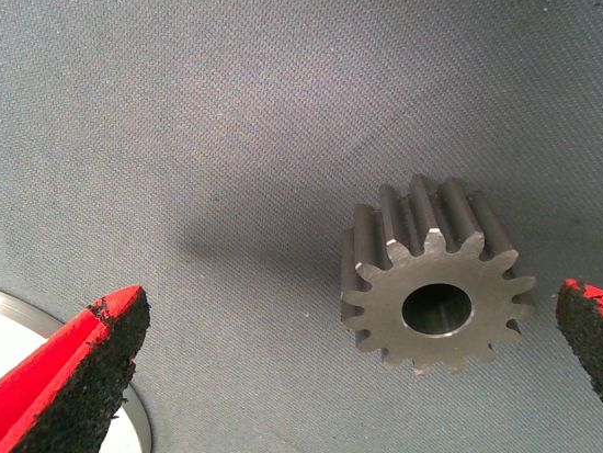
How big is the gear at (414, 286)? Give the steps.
Real span ≈ 4.1 cm
Endpoints: (349, 327), (504, 231)
Apparent span = sqrt((504 - 349)^2 + (327 - 231)^2) = 182 px
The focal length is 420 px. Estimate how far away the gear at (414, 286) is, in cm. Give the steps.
Distance = focal length * real span / apparent span = 420 * 4.1 / 182 = 9.5 cm
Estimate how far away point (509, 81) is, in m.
0.096
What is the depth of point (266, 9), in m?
0.093
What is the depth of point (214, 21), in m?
0.095
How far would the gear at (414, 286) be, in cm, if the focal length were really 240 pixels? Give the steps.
Distance = focal length * real span / apparent span = 240 * 4.1 / 182 = 5.4 cm
